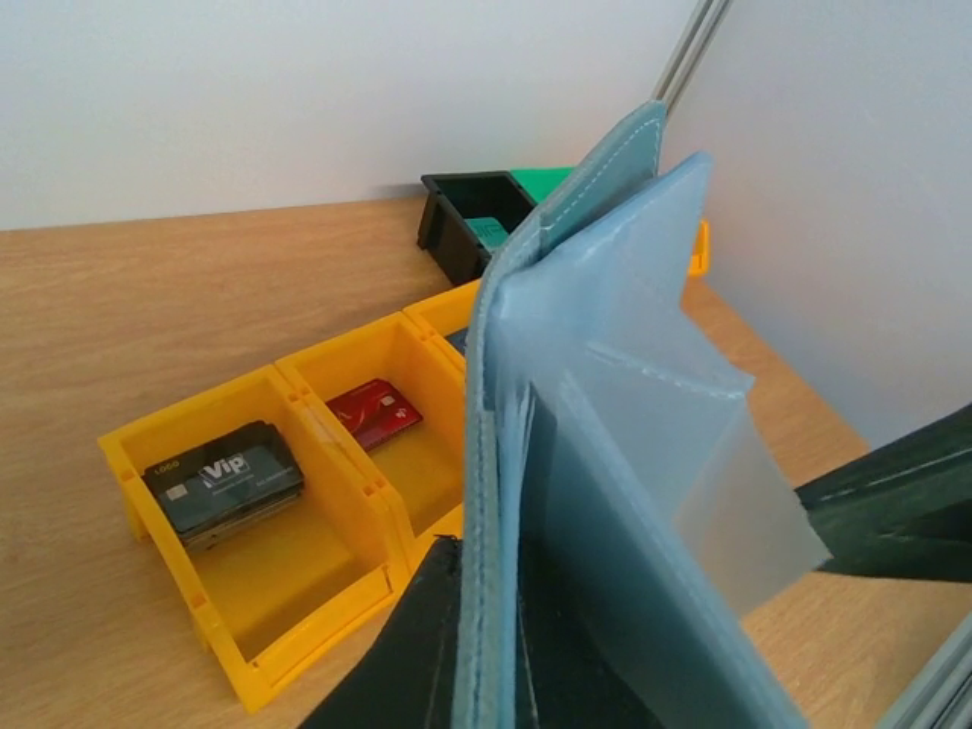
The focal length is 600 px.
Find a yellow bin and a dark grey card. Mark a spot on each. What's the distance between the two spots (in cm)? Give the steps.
Yellow bin: at (190, 413), depth ≈ 38.6 cm
Dark grey card: at (228, 482), depth ≈ 39.9 cm
Difference in the image plane ≈ 5.1 cm
Depth difference = 39.9 − 38.6 = 1.3 cm
Total distance = √(difference in the image plane² + depth difference²) = √(5.1² + 1.3²) = 5.3 cm
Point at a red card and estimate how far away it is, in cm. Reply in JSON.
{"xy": [375, 412], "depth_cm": 50.2}
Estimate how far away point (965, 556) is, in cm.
11.2
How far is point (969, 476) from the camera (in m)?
0.096
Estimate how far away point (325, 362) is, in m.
0.457
